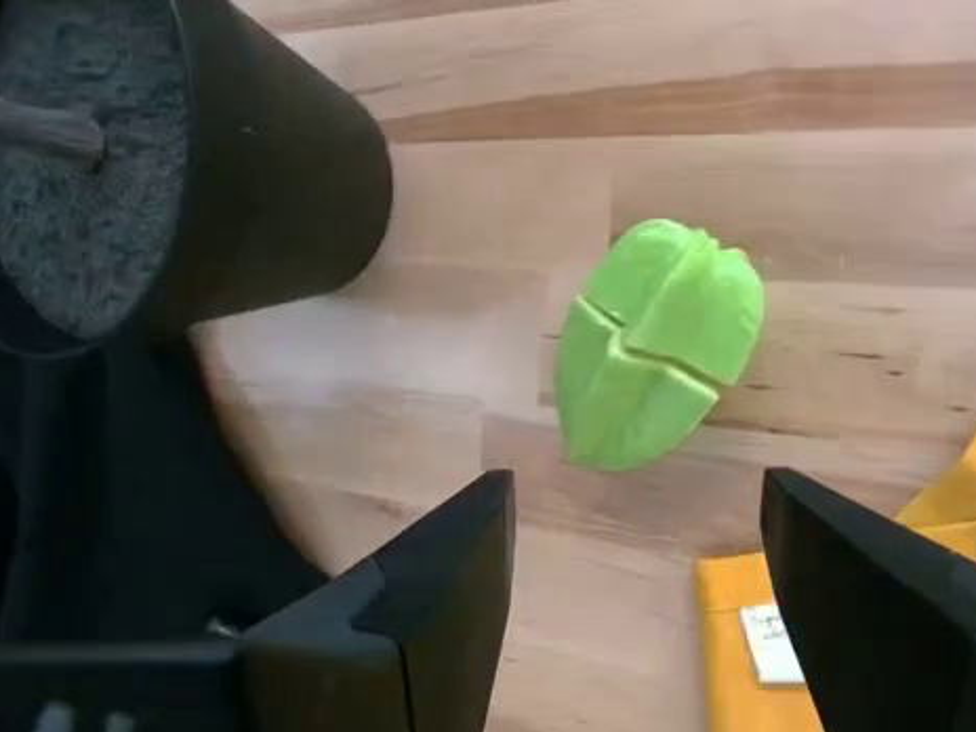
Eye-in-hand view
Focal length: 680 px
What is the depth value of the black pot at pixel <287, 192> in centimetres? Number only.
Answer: 19.2
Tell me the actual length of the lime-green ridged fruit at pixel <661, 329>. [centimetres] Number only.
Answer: 7.4
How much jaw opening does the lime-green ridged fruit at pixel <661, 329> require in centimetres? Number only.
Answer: 5.0
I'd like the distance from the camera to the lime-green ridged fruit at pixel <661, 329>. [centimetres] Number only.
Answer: 18.2
